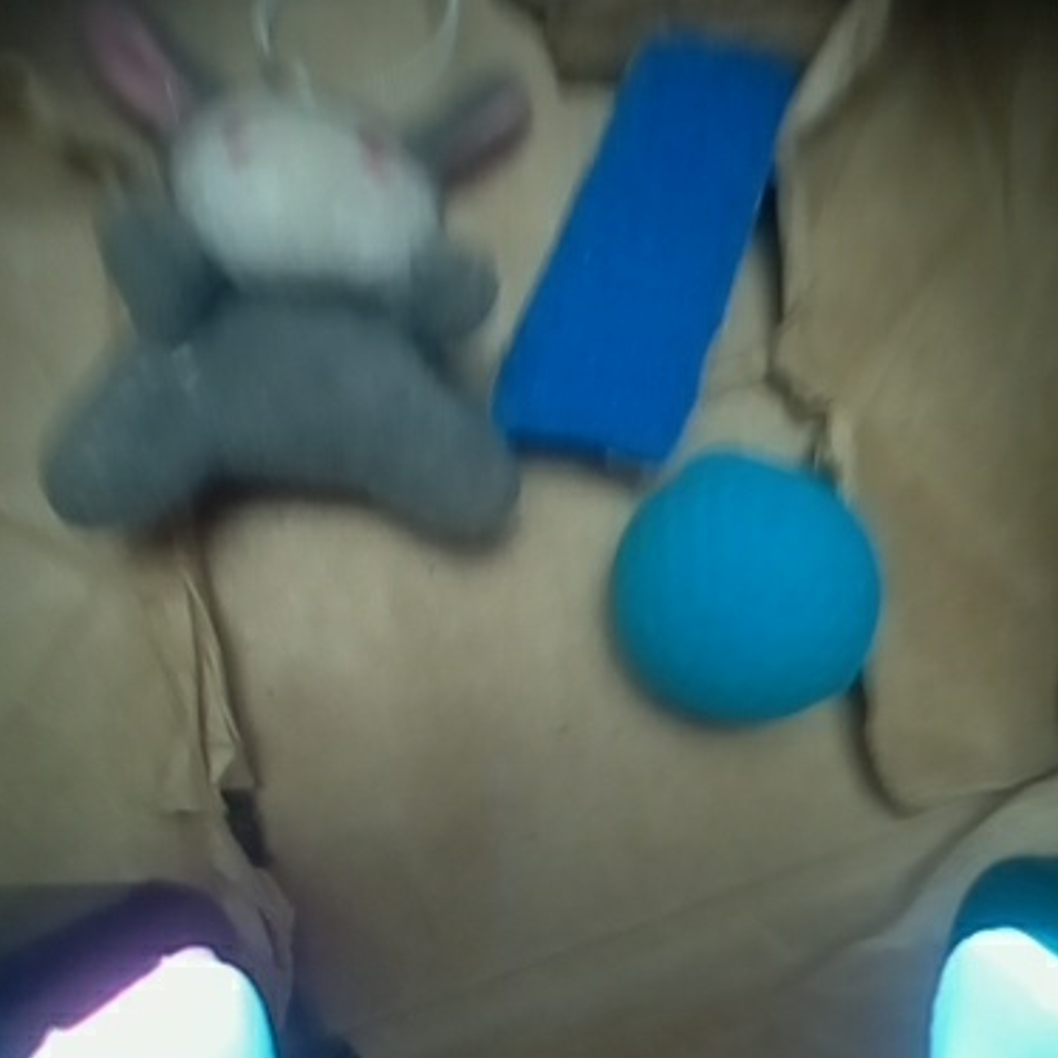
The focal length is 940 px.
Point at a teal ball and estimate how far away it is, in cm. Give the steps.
Pixel: (742, 584)
Edge pixels: (616, 563), (878, 621)
Size in the image = sqrt((878 - 616)**2 + (621 - 563)**2) = 268 px
Actual size ~ 3.9 cm
Depth = focal length * actual size / size in the image = 940 * 3.9 / 268 = 13.7 cm
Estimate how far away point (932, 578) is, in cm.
16.5
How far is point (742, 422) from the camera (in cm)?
15.9
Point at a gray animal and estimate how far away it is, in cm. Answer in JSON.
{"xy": [278, 349], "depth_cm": 11.5}
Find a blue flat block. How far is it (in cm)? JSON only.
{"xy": [646, 241], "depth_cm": 13.6}
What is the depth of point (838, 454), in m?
0.16
